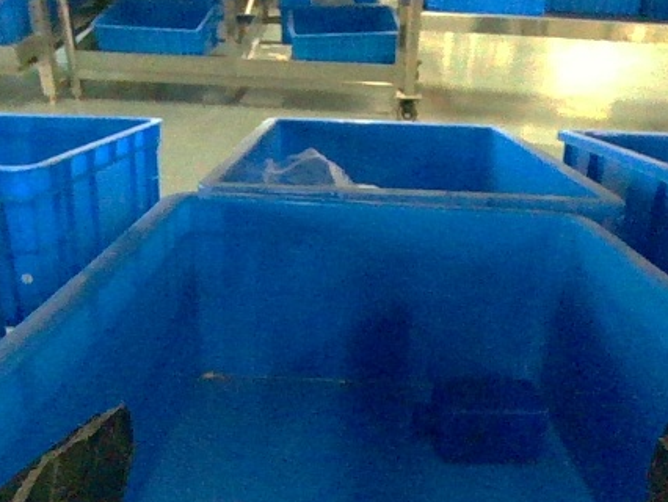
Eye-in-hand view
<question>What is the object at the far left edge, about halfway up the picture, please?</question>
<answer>A blue plastic bin.</answer>
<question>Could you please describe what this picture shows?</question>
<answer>The picture looks into a large blue plastic bin holding a dark blue block-shaped object, with more blue bins around it and metal racks in the background.</answer>
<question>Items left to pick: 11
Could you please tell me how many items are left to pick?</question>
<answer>11 items.</answer>
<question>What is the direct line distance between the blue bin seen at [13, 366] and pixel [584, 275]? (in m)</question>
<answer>0.368 m.</answer>
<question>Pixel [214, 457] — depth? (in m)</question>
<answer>0.435 m.</answer>
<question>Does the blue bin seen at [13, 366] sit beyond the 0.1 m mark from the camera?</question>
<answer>Yes.</answer>
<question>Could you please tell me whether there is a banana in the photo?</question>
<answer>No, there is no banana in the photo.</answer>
